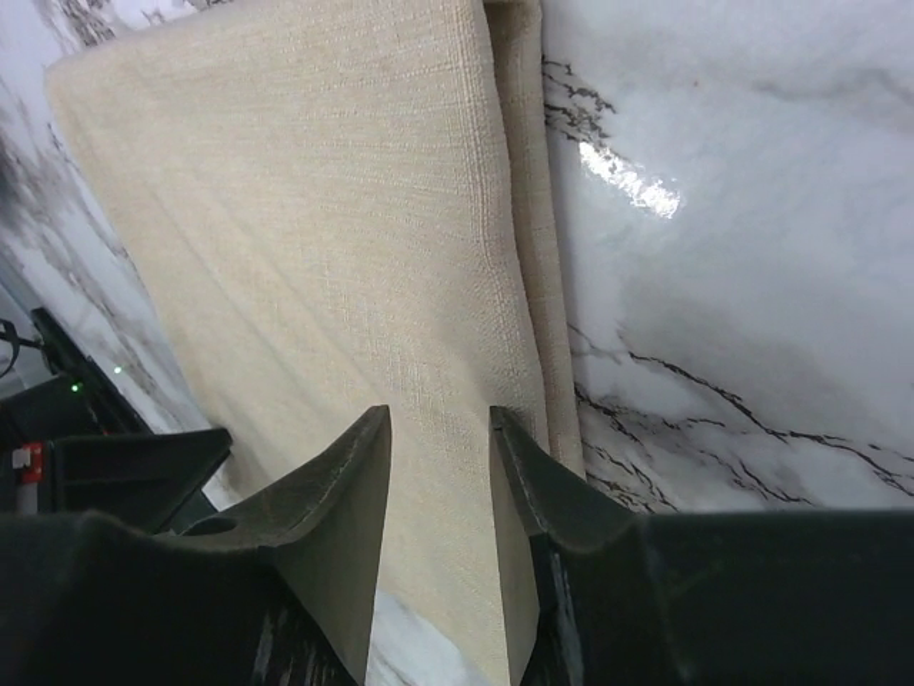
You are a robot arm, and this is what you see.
The cloth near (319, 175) lies ahead of the gripper tips, along the gripper axis, by 2.8 inches.
To be in line with the cloth, the fingertips should slide 1.5 inches to the left.
